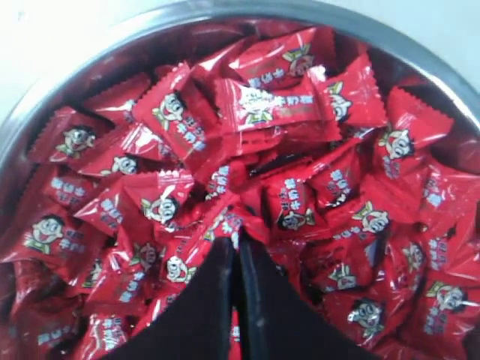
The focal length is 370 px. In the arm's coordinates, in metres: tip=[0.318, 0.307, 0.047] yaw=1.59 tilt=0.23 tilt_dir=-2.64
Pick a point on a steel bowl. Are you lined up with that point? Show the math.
Steel bowl: pixel (175, 31)
Spot straight below the gripper: (245, 228)
Offset right in the image ≈ -0.029 m
Offset up in the image ≈ 0.078 m
Image right, in the arm's axes = (cos(yaw), sin(yaw)) = (cos(1.59), sin(1.59)) = (-0.019, 1.000)
Image up, in the arm's axes = (-sin(yaw), cos(yaw)) = (-1.000, -0.019)
Move = offset right * image right + offset up * image up = -0.029 * (-0.019, 1.000) + 0.078 * (-1.000, -0.019) = (-0.077, -0.030) m
Target = tip + move = (0.318, 0.307) + (-0.077, -0.030) = (0.241, 0.277) m
Distance to move = sqrt((-0.077)^2 + (-0.030)^2) = 0.083 m
Lined up (within 0.02 m)? 0.083 >= 0.02, so no
